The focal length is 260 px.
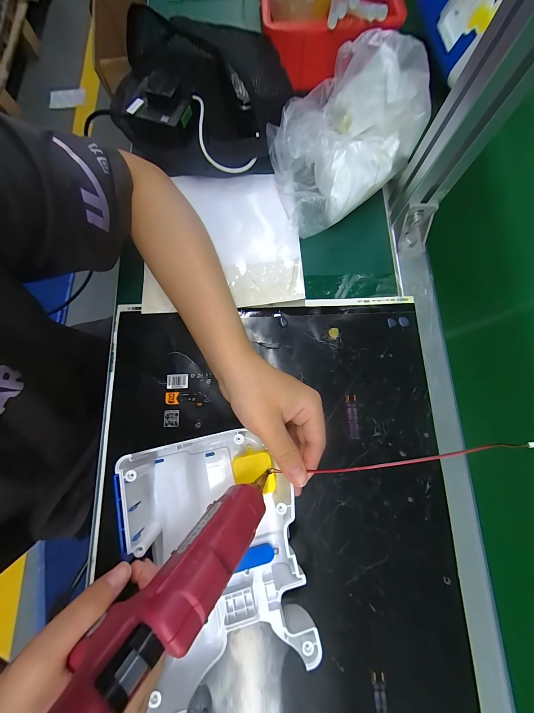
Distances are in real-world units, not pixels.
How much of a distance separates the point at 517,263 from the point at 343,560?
2.366 feet

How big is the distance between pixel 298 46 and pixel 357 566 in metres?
0.69

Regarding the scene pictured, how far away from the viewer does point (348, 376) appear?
29.5 centimetres

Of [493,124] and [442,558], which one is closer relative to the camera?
[493,124]

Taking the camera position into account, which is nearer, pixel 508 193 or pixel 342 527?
pixel 342 527

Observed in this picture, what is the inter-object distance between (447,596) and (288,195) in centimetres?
46.1

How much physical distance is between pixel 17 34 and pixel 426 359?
2609mm

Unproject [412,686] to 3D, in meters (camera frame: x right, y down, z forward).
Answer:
(0.133, 0.300, 0.232)

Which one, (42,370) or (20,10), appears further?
(20,10)

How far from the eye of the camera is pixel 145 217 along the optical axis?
0.852 feet

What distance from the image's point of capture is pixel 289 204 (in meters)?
0.33

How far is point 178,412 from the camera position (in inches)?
11.31

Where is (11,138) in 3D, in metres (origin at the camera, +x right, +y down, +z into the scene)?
(-0.182, -0.155, 0.187)

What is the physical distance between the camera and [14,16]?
1437mm

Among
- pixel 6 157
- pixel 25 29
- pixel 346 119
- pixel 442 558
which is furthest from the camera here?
pixel 25 29

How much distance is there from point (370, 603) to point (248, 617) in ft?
0.39

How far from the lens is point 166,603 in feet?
0.44

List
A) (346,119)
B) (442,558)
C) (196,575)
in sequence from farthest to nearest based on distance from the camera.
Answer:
(346,119) → (442,558) → (196,575)

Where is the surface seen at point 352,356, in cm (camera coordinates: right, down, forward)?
(9.8, 0.0, 29.8)

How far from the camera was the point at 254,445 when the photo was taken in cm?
26.2

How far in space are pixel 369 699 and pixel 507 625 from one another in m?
0.93

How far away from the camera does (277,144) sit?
32.2 cm

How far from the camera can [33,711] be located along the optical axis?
131 millimetres
